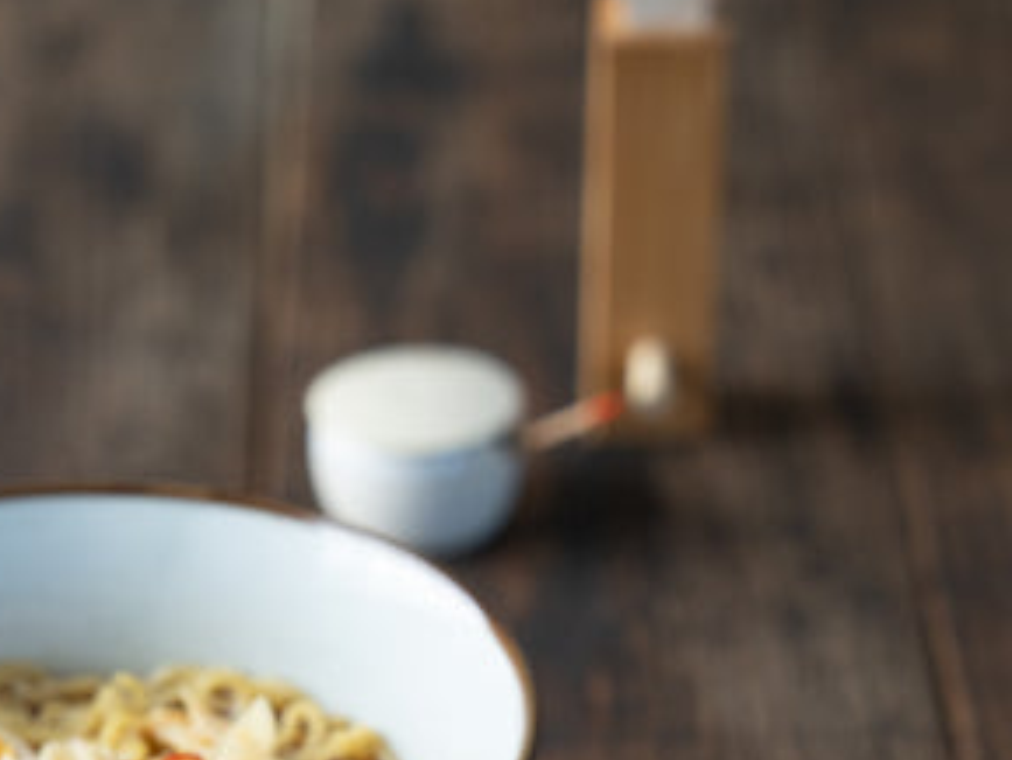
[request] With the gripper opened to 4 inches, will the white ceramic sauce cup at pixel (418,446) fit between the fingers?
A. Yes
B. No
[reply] A. Yes
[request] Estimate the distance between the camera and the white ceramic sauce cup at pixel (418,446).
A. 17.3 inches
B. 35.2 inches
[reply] B. 35.2 inches
